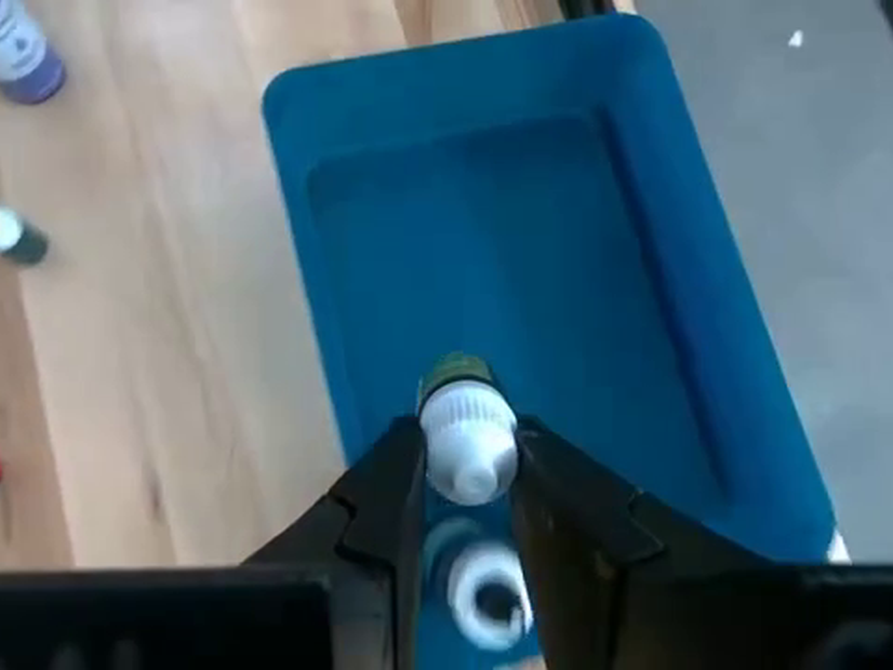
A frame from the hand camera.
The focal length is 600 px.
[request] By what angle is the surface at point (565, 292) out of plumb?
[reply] 89°
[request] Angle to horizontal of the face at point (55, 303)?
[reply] 0°
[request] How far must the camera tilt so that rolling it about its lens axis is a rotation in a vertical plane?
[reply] 76°
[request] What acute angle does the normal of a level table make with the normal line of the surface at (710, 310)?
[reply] 88°
